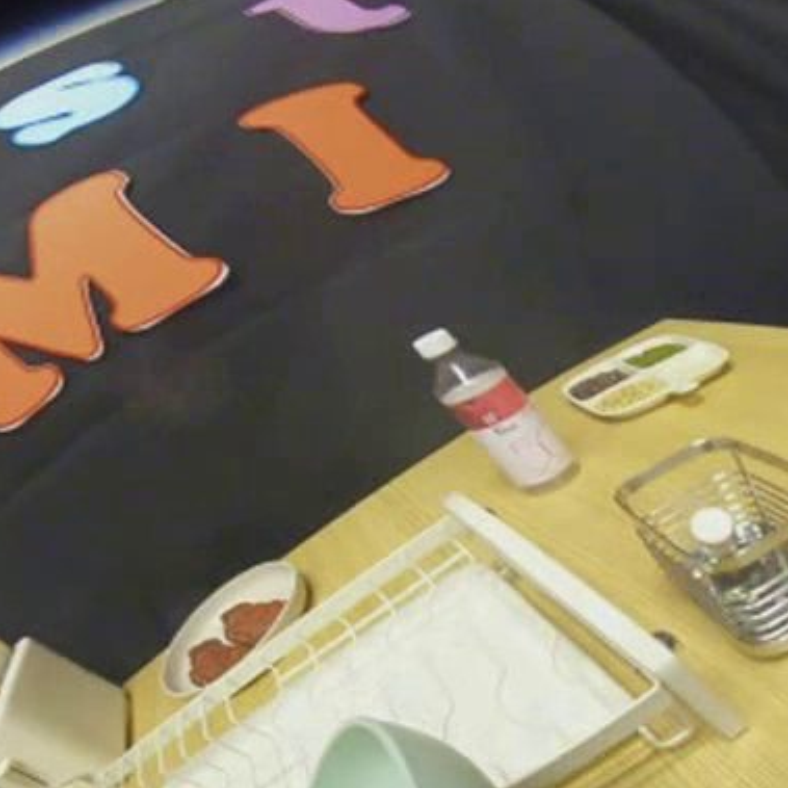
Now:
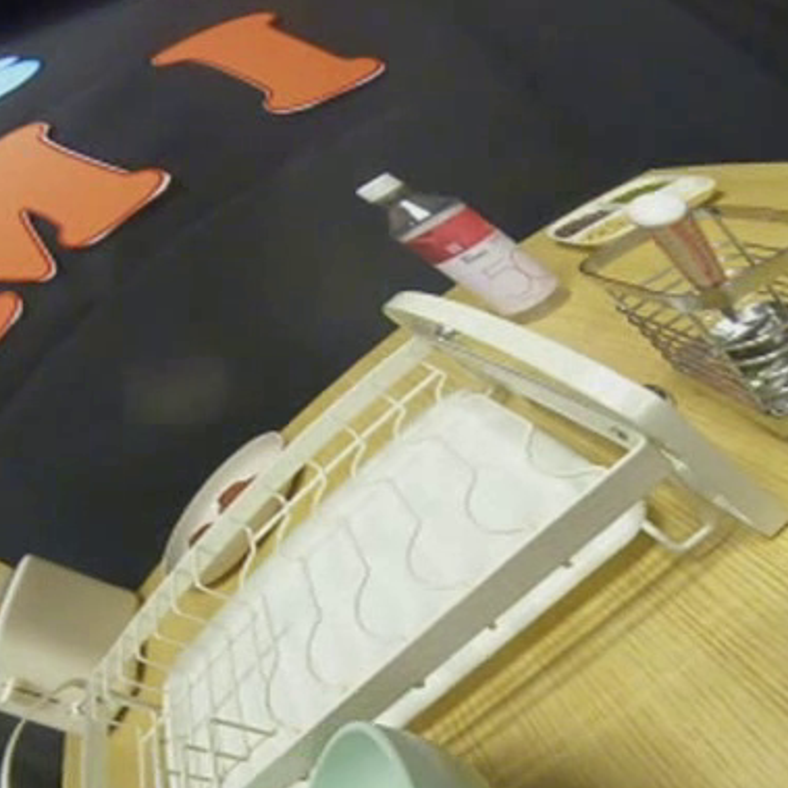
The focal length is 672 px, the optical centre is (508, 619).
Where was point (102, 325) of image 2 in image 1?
[134, 417]
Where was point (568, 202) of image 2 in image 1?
[586, 350]
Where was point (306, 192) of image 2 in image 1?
[353, 304]
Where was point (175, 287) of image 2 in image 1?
[210, 391]
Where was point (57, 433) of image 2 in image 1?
[75, 512]
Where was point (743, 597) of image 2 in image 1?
[702, 783]
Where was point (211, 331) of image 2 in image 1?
[236, 439]
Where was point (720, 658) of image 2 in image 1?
out of view
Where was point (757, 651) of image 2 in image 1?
out of view
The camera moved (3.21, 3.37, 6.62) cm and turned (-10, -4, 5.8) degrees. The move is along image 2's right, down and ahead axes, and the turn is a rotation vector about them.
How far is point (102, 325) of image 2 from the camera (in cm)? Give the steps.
Same point in image 1: (134, 417)
Lens distortion: too large to triangulate
Estimated depth ≈ 58.3 cm
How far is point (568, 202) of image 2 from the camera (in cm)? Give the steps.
Same point in image 1: (586, 350)
Lens distortion: too large to triangulate
Estimated depth ≈ 69.0 cm
